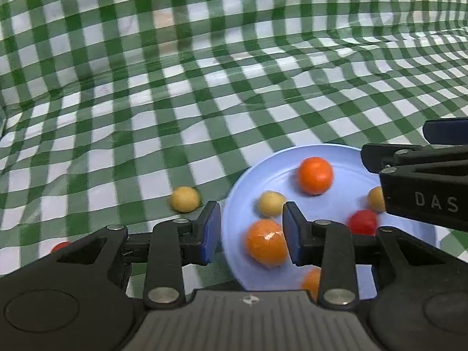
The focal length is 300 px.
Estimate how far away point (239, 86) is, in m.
0.45
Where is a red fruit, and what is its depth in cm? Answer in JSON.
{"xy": [362, 222], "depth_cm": 24.4}
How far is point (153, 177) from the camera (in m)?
0.32
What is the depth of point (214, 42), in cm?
51.5
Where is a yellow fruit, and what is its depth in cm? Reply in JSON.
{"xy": [185, 199], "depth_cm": 28.3}
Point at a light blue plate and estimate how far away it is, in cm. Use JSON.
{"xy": [245, 189], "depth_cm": 28.2}
